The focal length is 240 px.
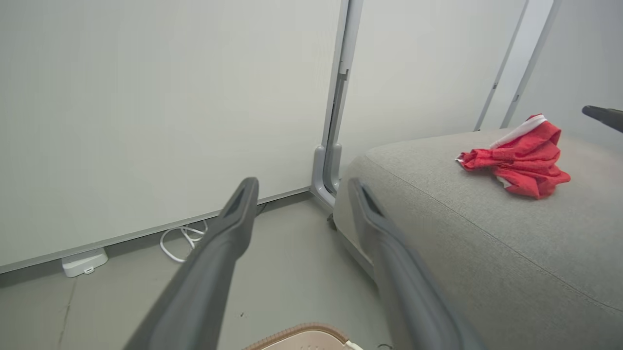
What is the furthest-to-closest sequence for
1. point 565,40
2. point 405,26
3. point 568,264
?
point 565,40 → point 405,26 → point 568,264

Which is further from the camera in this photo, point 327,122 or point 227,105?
point 327,122

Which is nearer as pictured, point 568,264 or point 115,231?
point 568,264

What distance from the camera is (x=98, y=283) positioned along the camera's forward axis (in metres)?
0.560

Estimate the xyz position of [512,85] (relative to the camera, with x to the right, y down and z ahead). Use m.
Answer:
(1.099, -0.446, 1.250)

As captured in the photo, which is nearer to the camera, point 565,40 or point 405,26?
point 405,26

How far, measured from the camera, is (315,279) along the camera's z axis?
2.093 ft

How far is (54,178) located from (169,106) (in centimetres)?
27.7

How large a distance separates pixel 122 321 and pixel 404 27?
1137 millimetres

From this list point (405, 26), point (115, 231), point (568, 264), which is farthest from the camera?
point (405, 26)

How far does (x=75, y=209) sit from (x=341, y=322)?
0.663 metres

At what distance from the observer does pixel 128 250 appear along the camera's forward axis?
65.8 centimetres

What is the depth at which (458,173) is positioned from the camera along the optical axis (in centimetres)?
47.3

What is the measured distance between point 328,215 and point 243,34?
63.4cm

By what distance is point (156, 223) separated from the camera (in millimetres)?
641

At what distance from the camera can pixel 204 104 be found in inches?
22.66

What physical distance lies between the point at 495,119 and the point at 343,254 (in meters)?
1.302

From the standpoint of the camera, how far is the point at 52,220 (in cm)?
50.2

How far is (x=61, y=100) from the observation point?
0.428 m

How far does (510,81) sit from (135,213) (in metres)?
1.773

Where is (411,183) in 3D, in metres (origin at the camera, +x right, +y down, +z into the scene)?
(0.202, 0.032, 0.474)

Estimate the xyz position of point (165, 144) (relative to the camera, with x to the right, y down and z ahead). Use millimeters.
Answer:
(-351, -56, 568)

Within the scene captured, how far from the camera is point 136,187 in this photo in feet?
1.876
